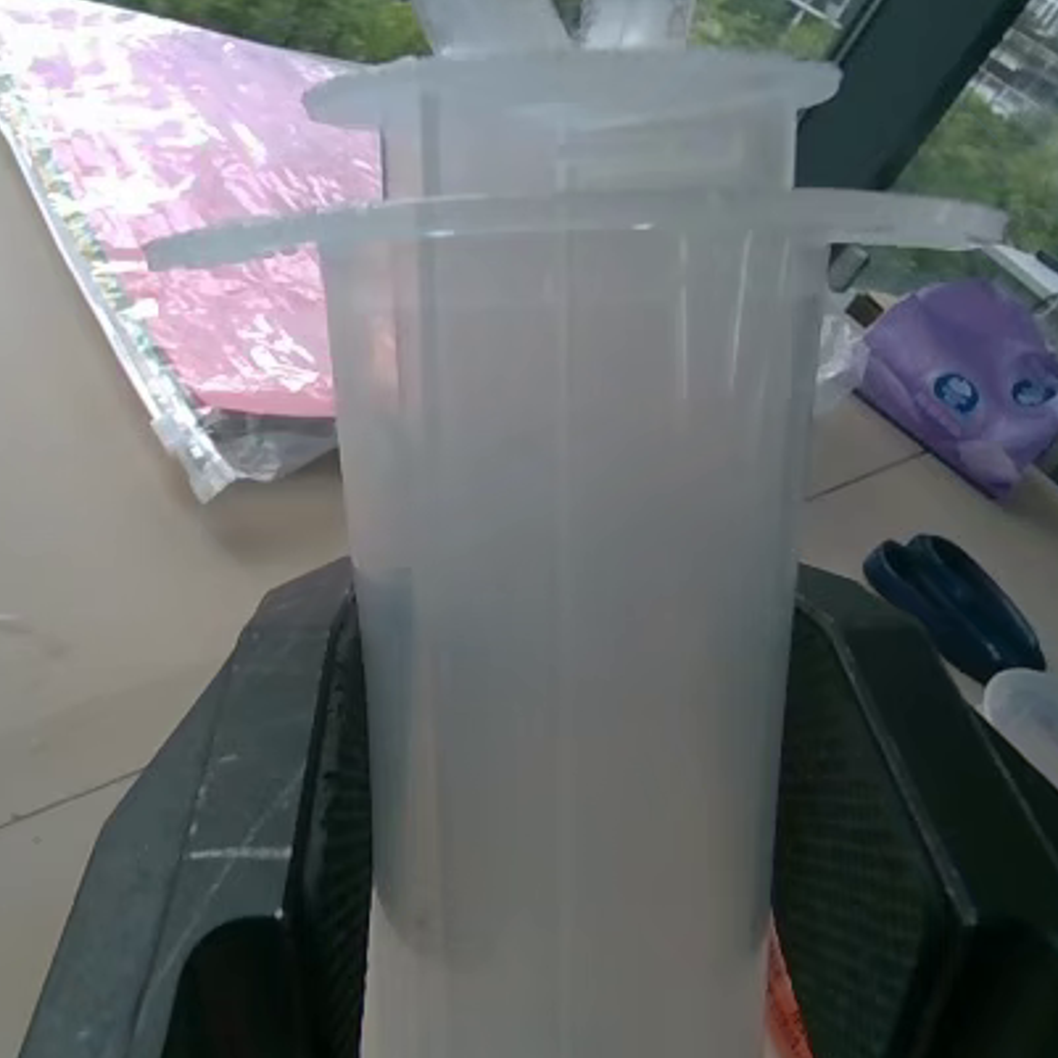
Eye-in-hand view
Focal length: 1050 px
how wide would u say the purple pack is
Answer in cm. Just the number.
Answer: 11.4
